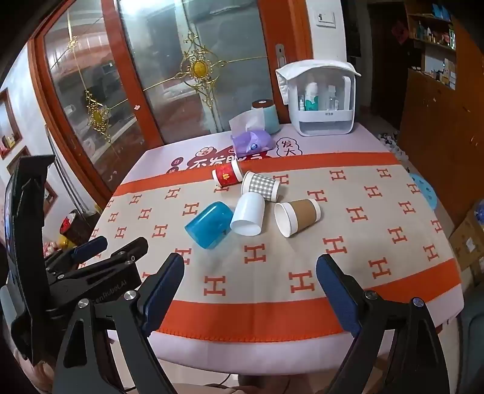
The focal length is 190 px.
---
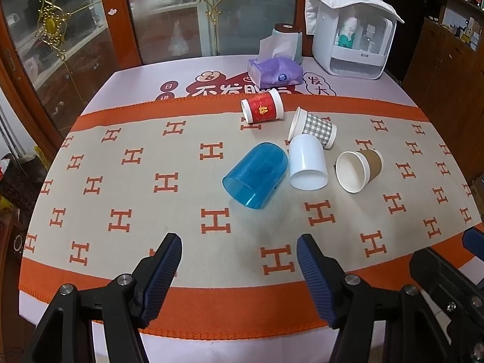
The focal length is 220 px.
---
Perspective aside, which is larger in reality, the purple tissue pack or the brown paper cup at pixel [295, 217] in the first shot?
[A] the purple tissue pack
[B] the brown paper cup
A
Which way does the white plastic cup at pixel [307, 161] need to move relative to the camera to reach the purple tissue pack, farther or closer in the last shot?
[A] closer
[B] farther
B
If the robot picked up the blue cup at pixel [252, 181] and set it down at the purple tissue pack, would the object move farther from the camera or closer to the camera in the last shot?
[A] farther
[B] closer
A
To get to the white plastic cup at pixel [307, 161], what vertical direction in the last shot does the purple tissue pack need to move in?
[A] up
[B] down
B
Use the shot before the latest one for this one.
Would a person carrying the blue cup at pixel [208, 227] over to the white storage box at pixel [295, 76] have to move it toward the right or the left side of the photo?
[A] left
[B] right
B
